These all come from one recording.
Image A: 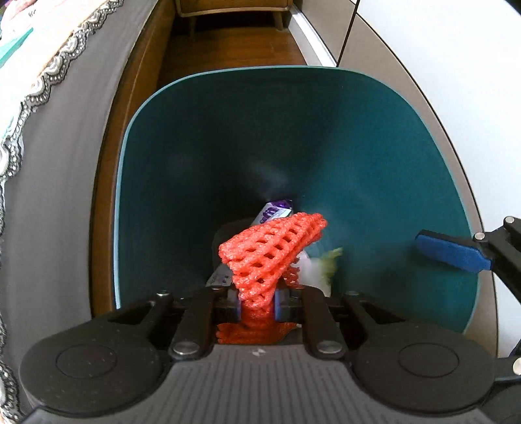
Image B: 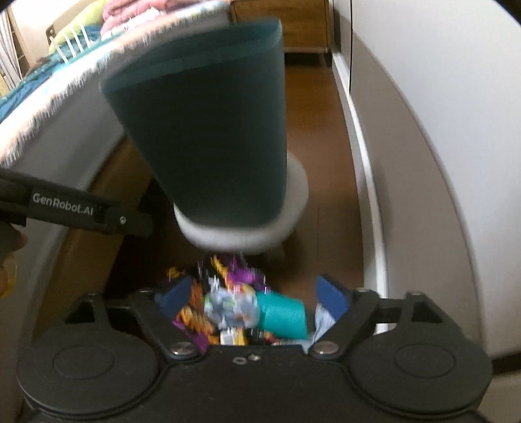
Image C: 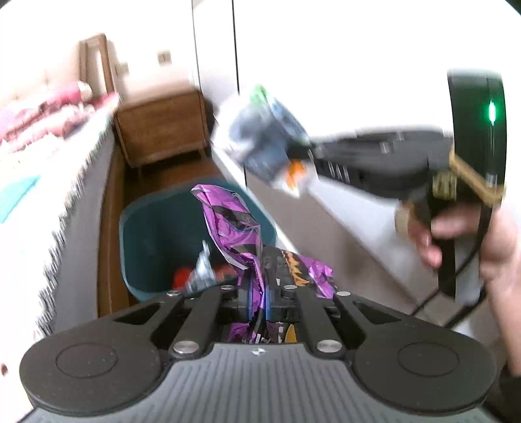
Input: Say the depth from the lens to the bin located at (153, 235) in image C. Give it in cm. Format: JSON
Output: {"estimate_cm": 41.7}
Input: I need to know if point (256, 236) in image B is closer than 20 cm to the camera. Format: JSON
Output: {"estimate": false}
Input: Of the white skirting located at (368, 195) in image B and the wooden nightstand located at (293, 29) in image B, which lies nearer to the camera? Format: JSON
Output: {"estimate": "white skirting"}
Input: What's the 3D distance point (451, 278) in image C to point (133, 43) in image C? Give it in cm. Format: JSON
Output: {"estimate_cm": 167.3}
